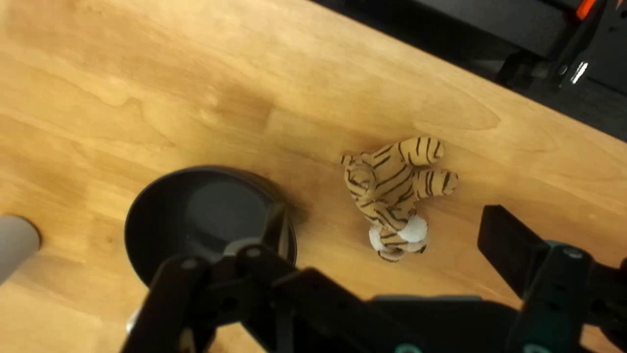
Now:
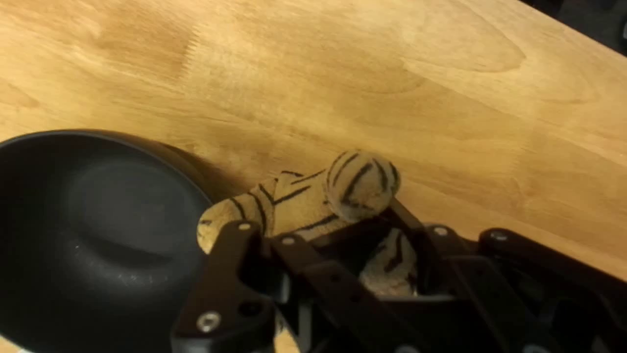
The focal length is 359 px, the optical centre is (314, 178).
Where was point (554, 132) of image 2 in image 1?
[524, 172]
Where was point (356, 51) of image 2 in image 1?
[380, 115]
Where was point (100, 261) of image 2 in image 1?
[203, 247]
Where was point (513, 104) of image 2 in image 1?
[492, 151]
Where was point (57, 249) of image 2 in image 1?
[178, 238]
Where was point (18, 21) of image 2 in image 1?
[170, 96]
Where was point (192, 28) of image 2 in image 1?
[274, 100]
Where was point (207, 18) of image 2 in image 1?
[284, 95]
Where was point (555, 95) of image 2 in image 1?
[524, 146]
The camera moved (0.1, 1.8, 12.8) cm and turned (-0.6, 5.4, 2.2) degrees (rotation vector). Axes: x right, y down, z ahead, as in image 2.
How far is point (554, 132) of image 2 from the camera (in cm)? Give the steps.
In image 1: (524, 172)
Lens distortion: small
Corrected for the turn = (524, 172) rotated by (0.6, -5.4, -2.2) degrees = (480, 162)
Parallax in x = 480 - 554 = -74 px
Pixels from centre = 480 - 314 = 166 px
Depth = (focal length * move right - pixels from centre * move ahead) / parallax = (359 * 0.1 - 166 * 12.8) / (-74) = (35.9 - 2124.8) / (-74) = -2088.9 / (-74) = 28.2 cm
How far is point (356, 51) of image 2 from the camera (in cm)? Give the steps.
In image 1: (380, 115)
Lens distortion: small
Corrected for the turn = (380, 115) rotated by (0.6, -5.4, -2.2) degrees = (343, 110)
Parallax in y = 110 - 51 = 59 px
Pixels from centre = 110 - 178 = -68 px
Depth = (focal length * move down - pixels from centre * move ahead) / parallax = (359 * 1.8 - (-68) * 12.8) / 59 = (646.2 - (-870.4)) / 59 = 1516.6 / 59 = 25.7 cm
